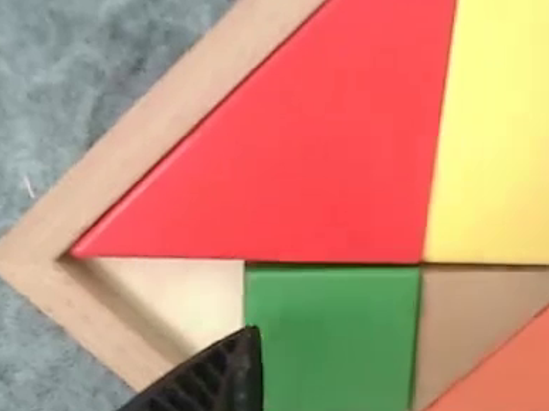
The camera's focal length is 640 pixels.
1. How far is it from the surface at column 197, row 138 over to the surface at column 312, row 284 (millimeters)? No need to be exact. Number only.
37
2. Where along the depth axis is the green square seen at column 331, row 342, counting from the camera (millimeters)? No need to be exact. Number only.
134
3. Can you tell if the wooden tray seen at column 189, row 101 is more than 290 millimetres away from the camera?
no
4. Need depth of the surface at column 39, row 376 from the camera. [millimeters] No need to be exact. Number only.
145
5. How far does the surface at column 197, row 138 lie from the point of view of this shot (millimeters)? No need to be exact. Number only.
123
